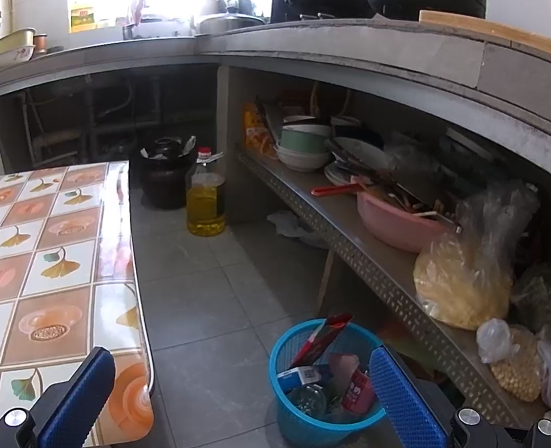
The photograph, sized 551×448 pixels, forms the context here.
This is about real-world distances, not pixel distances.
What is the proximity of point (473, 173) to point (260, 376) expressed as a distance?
75.9 centimetres

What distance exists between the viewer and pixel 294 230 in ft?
4.290

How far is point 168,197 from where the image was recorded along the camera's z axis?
54.55 inches

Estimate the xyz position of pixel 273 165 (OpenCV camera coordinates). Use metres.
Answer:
(-0.004, -0.186, 1.000)

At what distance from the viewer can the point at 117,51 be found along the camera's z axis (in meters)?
1.026

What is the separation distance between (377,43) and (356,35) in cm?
4.9

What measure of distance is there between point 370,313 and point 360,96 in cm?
85.6

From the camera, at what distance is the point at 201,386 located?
70.1cm

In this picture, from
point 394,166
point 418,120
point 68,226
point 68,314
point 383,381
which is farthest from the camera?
point 418,120

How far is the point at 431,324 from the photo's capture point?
472mm

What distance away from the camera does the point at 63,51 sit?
36.00 inches

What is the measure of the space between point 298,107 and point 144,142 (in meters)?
0.771

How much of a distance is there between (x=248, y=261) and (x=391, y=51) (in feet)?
3.020

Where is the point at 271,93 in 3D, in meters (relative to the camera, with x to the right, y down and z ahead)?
(-0.007, -0.503, 1.148)

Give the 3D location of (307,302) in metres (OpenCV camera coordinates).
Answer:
(0.105, 0.252, 1.006)

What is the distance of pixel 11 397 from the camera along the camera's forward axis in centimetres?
16.2

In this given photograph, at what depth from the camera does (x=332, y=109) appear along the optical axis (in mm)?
1265

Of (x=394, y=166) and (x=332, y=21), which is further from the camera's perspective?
(x=394, y=166)

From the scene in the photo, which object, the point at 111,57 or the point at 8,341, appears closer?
the point at 8,341

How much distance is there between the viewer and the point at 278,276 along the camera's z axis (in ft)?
3.614

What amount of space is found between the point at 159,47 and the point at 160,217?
75.8 centimetres

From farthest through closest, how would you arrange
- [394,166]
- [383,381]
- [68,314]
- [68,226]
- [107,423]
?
[394,166]
[68,226]
[68,314]
[107,423]
[383,381]
